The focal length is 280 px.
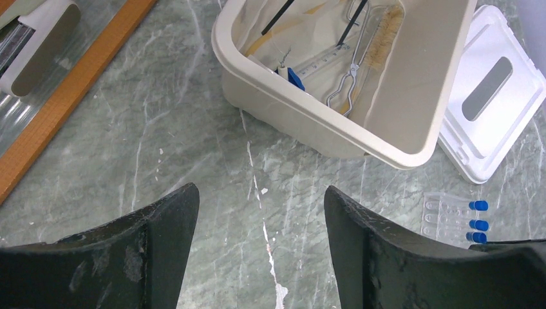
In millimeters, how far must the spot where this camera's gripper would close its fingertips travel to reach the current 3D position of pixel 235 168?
191

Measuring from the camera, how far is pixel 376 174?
399mm

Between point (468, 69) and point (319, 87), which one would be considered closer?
point (319, 87)

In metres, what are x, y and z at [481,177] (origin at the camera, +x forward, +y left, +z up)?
(0.442, -0.336, -0.035)

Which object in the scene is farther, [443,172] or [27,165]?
[443,172]

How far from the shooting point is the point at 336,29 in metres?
0.40

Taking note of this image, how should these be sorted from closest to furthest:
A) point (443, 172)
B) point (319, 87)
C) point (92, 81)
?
point (92, 81) → point (319, 87) → point (443, 172)

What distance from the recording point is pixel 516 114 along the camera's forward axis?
0.49 meters

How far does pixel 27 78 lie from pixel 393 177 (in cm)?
44.4

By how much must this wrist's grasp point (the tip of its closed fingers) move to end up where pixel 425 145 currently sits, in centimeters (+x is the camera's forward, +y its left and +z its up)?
(9.5, -14.2, 2.7)

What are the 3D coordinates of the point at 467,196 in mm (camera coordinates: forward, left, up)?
(449, -318, -66)

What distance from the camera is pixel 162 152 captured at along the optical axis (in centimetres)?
31.3

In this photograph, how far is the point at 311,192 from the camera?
364 mm

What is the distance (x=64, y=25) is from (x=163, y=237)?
278mm

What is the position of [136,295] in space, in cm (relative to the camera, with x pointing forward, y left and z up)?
(8.1, 4.0, -4.1)

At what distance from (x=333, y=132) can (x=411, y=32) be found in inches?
8.80

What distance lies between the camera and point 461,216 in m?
0.43

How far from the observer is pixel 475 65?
0.47m

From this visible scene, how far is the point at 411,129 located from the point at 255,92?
6.17 inches

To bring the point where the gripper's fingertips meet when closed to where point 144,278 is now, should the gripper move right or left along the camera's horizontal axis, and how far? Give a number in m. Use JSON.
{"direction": "left", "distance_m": 0.034}

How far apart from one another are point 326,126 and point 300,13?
240 mm

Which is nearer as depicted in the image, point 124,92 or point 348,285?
point 348,285

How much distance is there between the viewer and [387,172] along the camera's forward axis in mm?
405

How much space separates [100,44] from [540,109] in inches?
29.41

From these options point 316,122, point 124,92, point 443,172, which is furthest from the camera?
point 443,172

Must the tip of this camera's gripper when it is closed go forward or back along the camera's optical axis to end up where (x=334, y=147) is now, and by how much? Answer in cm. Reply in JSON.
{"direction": "forward", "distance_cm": 15.7}

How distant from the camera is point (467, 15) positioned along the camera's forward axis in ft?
0.93
